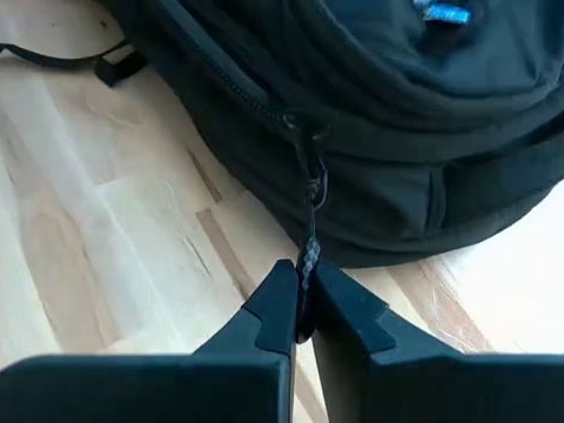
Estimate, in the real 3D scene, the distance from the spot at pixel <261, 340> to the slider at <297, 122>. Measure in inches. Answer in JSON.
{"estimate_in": 5.3}

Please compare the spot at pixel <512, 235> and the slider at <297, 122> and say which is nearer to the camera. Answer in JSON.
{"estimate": "slider at <297, 122>"}

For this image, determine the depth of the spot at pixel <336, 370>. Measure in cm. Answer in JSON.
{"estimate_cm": 7.5}

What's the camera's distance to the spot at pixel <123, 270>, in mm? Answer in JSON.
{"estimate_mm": 206}

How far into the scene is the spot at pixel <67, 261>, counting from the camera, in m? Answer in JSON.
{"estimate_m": 0.202}

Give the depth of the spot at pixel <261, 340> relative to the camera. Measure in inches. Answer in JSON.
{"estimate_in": 2.4}

